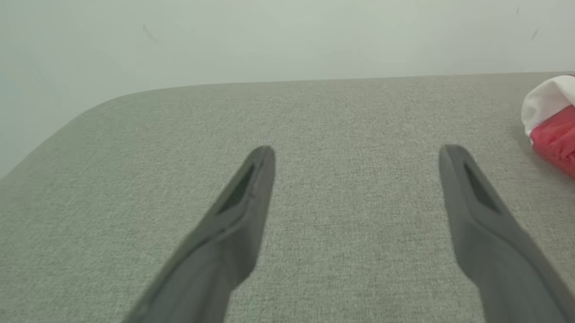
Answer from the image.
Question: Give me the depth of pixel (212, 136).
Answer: 384 mm

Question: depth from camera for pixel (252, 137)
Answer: 368 mm

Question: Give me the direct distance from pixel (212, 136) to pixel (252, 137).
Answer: 40 mm

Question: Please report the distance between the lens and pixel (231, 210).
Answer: 90 mm

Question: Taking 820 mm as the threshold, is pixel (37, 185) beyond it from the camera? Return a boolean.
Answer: False

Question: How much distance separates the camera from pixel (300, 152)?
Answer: 336 mm

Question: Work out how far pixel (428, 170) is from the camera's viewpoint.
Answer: 292 mm

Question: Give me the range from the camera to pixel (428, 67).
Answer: 619 mm

